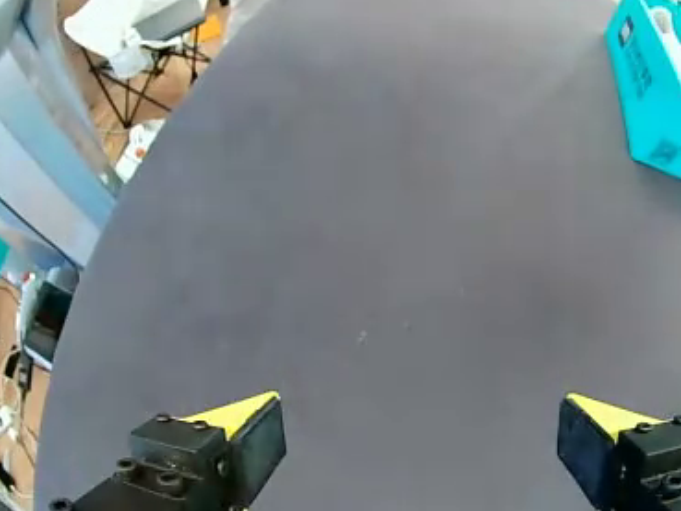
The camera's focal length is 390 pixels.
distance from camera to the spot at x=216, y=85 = 20.2 inches.
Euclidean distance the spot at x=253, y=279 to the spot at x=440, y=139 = 10.5 inches.
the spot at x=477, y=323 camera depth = 13.5 inches.
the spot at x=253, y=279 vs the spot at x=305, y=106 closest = The spot at x=253, y=279.
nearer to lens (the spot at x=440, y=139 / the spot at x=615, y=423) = The spot at x=615, y=423.
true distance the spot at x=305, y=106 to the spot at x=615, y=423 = 19.0 inches.
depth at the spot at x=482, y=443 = 11.7 inches.
